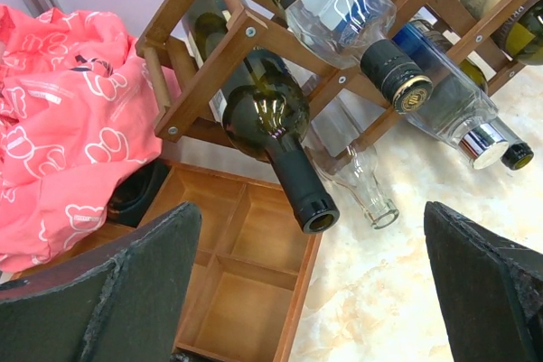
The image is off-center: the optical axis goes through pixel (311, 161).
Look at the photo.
Q1. Find the displacement vector from the gripper fingertips to the wine bottle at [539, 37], in meters, with components along the camera axes, x right, y down, z forward.
A1. [0.225, -0.141, 0.230]

